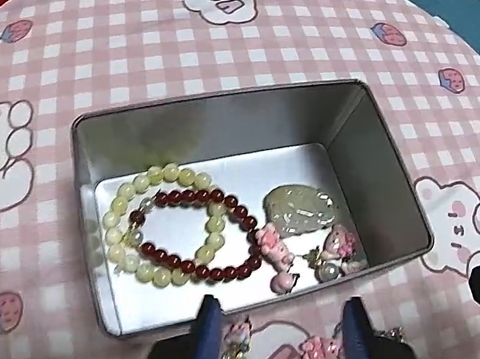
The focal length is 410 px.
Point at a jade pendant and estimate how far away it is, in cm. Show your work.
Location: (301, 207)
Opposite edges: (265, 216), (332, 200)
Apparent size = sqrt((332 - 265)**2 + (216 - 200)**2) = 69 px
True size ~ 4.0 cm
Depth = focal length * true size / apparent size = 410 * 4.0 / 69 = 23.8 cm
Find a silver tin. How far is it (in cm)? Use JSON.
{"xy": [214, 104], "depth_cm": 18.2}
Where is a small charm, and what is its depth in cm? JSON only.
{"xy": [238, 344], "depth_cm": 19.9}
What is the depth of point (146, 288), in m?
0.199
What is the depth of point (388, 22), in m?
0.328
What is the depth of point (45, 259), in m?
0.191
